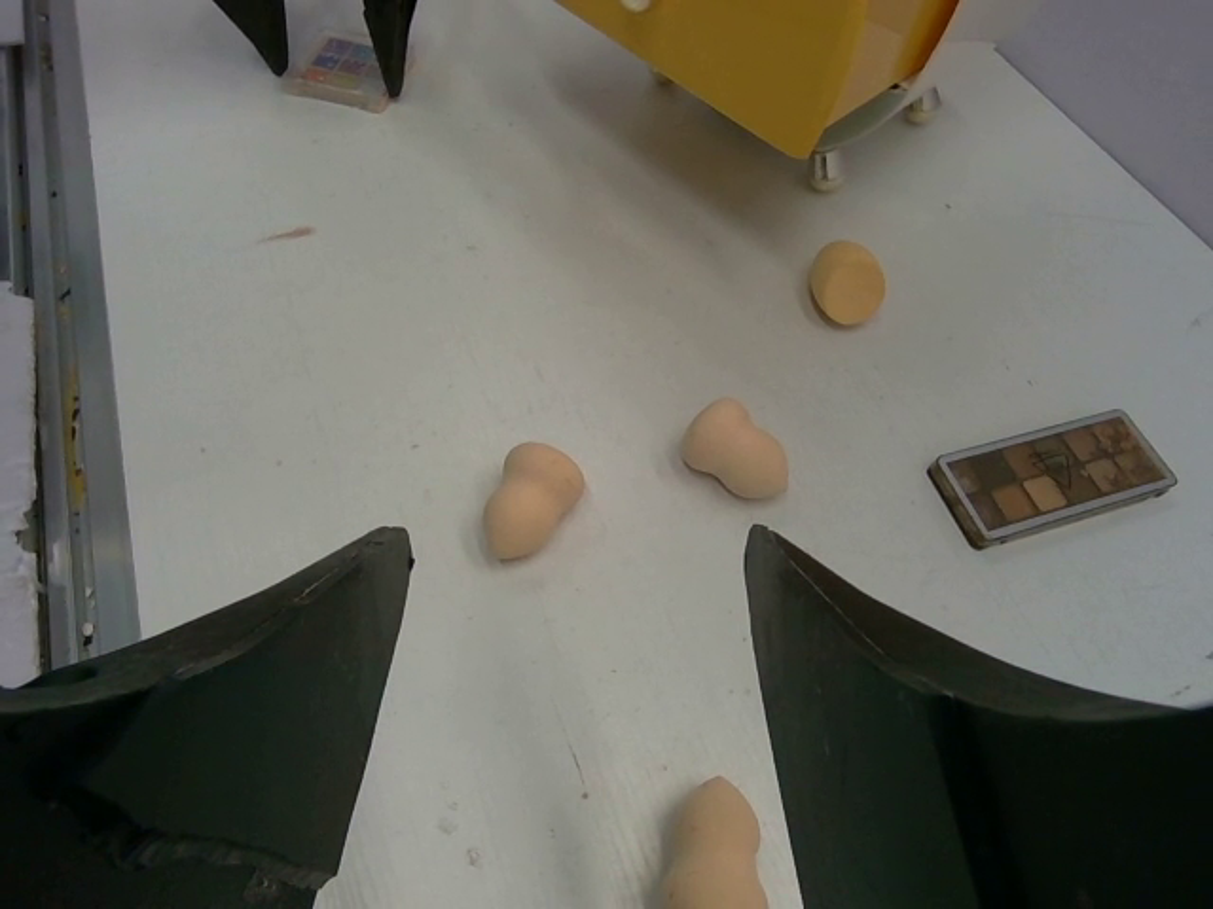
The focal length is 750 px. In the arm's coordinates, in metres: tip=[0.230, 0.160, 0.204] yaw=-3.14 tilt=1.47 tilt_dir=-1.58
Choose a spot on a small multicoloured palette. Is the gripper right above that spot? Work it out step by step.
Small multicoloured palette: at (1026, 483)
Spot straight below the gripper: (536, 754)
Gap right in the picture ≈ 0.251 m
Gap up in the picture ≈ 0.142 m
Picture right, in the arm's axes = (cos(yaw), sin(yaw)) = (cos(-3.14), sin(-3.14)) = (-1.000, -0.002)
Picture up, in the arm's axes = (-sin(yaw), cos(yaw)) = (0.002, -1.000)
Move = gap right × picture right + gap up × picture up = 0.251 × (-1.000, -0.002) + 0.142 × (0.002, -1.000) = (-0.251, -0.143) m
Goal = tip + move = (0.230, 0.160) + (-0.251, -0.143) = (-0.021, 0.017) m
Distance to move = √((-0.251)² + (-0.143)²) = 0.289 m
Lined up (within 0.02 m)? 0.289 ≥ 0.02, so no
